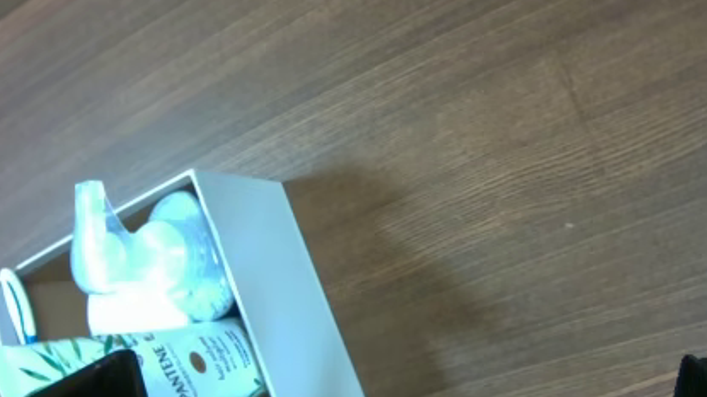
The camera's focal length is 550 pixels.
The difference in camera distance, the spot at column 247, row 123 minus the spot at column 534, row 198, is 9.3 cm.
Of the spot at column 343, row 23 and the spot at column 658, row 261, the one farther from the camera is the spot at column 343, row 23.
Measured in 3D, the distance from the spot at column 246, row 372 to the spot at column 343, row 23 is 25.9 cm.
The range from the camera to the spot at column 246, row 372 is 36.5 cm.
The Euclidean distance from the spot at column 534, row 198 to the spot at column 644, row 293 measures 9.2 cm.
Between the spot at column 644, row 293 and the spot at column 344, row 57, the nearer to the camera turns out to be the spot at column 644, row 293.
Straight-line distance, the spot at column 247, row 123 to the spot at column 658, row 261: 31.8 cm.
